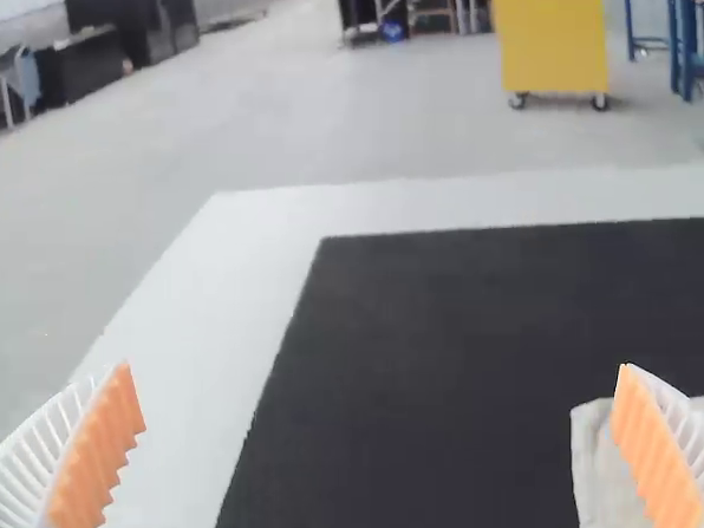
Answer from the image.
Judging from the image, how far is the spot at pixel (83, 82) from the spot at pixel (109, 124)? Report lengths in feet.
Answer: 5 feet
How far back from the spot at pixel (37, 280) is the spot at pixel (83, 82) along the optical axis? Report lengths in feet.
Answer: 12 feet
Say whether the spot at pixel (109, 124) sits closer to the lens than the spot at pixel (477, 273) does.
Answer: nope
Along the viewing direction, how far away is the spot at pixel (620, 183)? Report lengths in feet.
Answer: 3 feet
How far away does the spot at pixel (132, 272) sit from the point where this was shot? Report lengths in feet.
Answer: 9 feet
